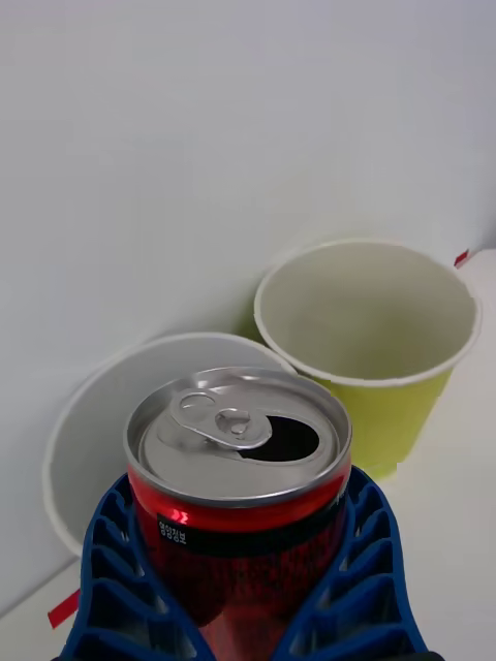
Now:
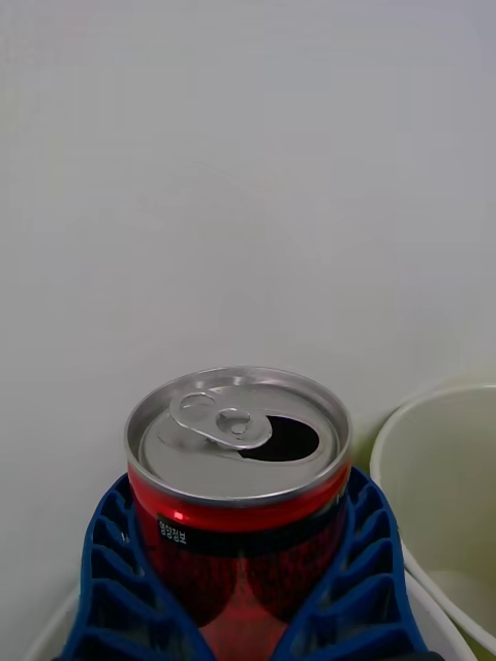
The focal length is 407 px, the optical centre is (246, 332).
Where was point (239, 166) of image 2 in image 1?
[122, 107]
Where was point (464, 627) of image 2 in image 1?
[296, 368]
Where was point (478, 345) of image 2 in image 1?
[329, 213]
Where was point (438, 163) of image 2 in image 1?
[265, 84]
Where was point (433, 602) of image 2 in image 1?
[282, 361]
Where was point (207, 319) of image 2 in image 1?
[122, 212]
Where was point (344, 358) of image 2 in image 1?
[225, 231]
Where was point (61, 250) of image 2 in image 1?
[20, 177]
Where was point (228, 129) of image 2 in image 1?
[110, 83]
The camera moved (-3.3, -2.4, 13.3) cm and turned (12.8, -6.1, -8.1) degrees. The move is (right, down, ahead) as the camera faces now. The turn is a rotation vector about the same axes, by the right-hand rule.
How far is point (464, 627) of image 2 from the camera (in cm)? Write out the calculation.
In image 1: (296, 368)
Lens distortion: small
With the camera's turn undone = (296, 368) rotated by (-12.8, 6.1, 8.1) degrees = (332, 475)
Parallax in y = 475 - 627 = -152 px
Pixels from centre = 475 - 332 = 143 px
Depth = (focal length * move down - pixels from centre * move ahead) / parallax = (407 * (-2.4) - 143 * 13.3) / (-152) = (-976.8 - 1901.9) / (-152) = -2878.7 / (-152) = 18.9 cm
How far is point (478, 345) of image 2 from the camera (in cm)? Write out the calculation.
In image 1: (329, 213)
Lens distortion: small
With the camera's turn undone = (329, 213) rotated by (-12.8, 6.1, 8.1) degrees = (381, 321)
Parallax in x = 381 - 478 = -97 px
Pixels from centre = 381 - 246 = 135 px
Depth = (focal length * move right - pixels from centre * move ahead) / parallax = (407 * (-3.3) - 135 * 13.3) / (-97) = (-1343.1 - 1795.5) / (-97) = -3138.6 / (-97) = 32.4 cm
